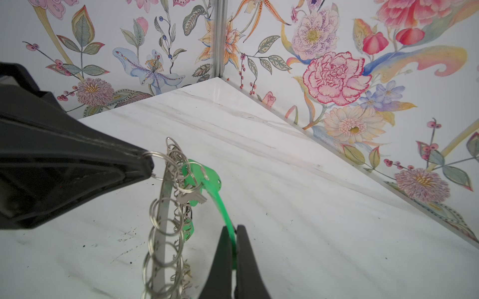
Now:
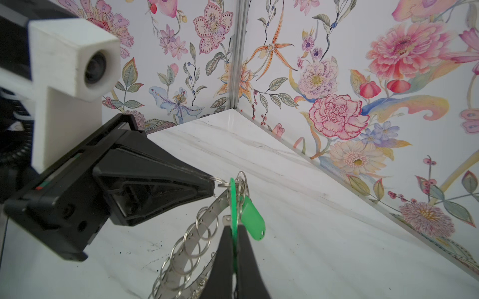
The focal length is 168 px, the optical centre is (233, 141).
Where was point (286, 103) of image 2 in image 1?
[277, 67]
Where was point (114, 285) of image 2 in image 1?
[76, 285]
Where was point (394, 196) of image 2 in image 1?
[390, 163]
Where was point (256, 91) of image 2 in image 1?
[243, 55]
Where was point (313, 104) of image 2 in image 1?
[308, 66]
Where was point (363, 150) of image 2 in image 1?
[361, 116]
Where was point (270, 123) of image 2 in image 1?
[259, 92]
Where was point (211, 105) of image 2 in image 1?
[193, 73]
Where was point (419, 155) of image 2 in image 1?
[423, 118]
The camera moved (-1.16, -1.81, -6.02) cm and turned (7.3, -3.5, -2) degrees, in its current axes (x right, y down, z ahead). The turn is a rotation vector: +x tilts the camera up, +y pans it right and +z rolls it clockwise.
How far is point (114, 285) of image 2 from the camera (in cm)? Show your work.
Same point in image 1: (76, 285)
Lens distortion: small, but non-square pixels can throw off triangulation
Depth ≈ 27.9 cm
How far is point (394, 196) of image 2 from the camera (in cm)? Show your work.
Same point in image 1: (390, 163)
Lens distortion: small
Corrected for the turn = (390, 163) rotated by (-7.3, 3.5, 2) degrees = (414, 194)
Parallax in x = 414 − 394 = 20 px
Pixels from centre = 414 − 233 = 181 px
Depth = (focal length × move right − pixels from centre × move ahead) ÷ parallax = (168 × (-1.16) − 181 × (-6.02)) ÷ 20 = (-194.88 − (-1089.62)) ÷ 20 = 894.74 ÷ 20 = 44.7 cm
